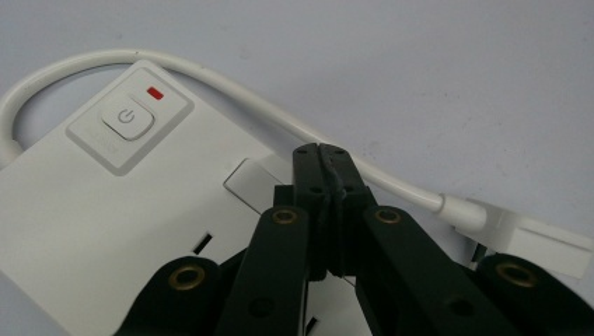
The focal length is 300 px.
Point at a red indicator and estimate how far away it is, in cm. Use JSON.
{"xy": [153, 91], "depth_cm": 11.6}
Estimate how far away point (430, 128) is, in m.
0.151
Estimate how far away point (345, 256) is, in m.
0.080
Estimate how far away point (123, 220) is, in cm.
10.1
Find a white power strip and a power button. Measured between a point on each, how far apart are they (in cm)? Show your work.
White power strip: at (116, 198), depth: about 10.3 cm
Power button: at (126, 116), depth: about 11.1 cm
Gap in the image plane: about 2.9 cm
Depth gap = 11.1 - 10.3 = 0.8 cm
Total distance = sqrt(gap in the image plane^2 + depth gap^2) = sqrt(2.9^2 + 0.8^2) = 3.0 cm
